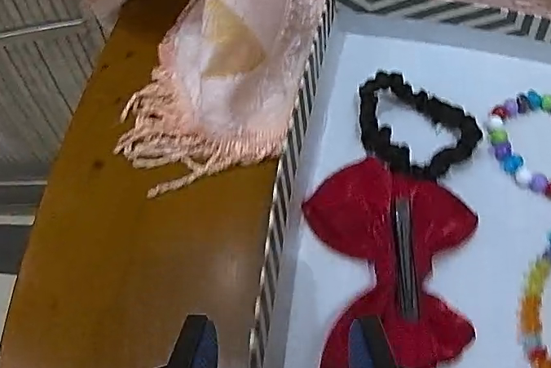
Input: Starting at the red satin bow clip in the picture, would you move down or up to reach the black scrunchie?
Output: up
Input: Is the black scrunchie under 0.04 m across?
Output: no
Input: Considering only horizontal position, should the black scrunchie be moved right or left to be centred in the frame?
Output: left
